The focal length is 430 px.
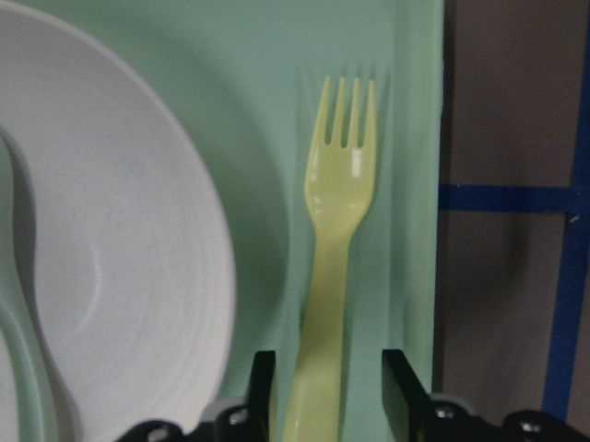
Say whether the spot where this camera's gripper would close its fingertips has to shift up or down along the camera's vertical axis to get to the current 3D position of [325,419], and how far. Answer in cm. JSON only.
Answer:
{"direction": "down", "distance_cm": 2.1}

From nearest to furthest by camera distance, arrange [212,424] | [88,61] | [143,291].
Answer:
1. [212,424]
2. [88,61]
3. [143,291]

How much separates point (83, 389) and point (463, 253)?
0.541 ft

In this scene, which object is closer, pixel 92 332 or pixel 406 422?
pixel 406 422

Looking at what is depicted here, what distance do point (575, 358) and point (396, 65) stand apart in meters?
0.132

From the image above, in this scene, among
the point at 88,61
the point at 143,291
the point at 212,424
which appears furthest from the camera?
the point at 143,291

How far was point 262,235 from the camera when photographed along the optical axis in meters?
0.170

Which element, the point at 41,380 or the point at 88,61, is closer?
the point at 88,61

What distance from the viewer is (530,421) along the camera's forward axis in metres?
0.103

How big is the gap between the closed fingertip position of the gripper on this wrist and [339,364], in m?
0.011

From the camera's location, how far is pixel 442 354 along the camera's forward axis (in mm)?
170

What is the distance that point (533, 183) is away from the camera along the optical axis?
159 millimetres

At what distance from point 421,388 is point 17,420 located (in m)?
0.167

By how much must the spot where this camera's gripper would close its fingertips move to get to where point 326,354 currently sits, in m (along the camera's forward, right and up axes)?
(0.009, 0.000, 0.006)

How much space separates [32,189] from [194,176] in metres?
0.075

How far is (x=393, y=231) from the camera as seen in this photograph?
0.540 ft

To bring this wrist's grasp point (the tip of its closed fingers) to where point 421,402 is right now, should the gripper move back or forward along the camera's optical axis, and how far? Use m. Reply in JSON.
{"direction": "back", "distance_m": 0.042}

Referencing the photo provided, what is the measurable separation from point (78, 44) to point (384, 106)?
11.0 centimetres

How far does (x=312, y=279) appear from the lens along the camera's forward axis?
16.9cm

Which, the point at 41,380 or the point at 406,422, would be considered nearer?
the point at 406,422

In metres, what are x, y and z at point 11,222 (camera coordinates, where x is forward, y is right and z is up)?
(0.168, -0.112, 0.000)

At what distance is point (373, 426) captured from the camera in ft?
0.571

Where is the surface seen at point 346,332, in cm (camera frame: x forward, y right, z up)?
(17.1, 2.0, -4.4)

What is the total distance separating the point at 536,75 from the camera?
15.4 cm

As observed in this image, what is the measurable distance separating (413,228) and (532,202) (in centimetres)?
4.5

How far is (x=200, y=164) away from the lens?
14.1 centimetres

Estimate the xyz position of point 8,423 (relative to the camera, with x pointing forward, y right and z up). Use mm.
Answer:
(180, -122, -85)
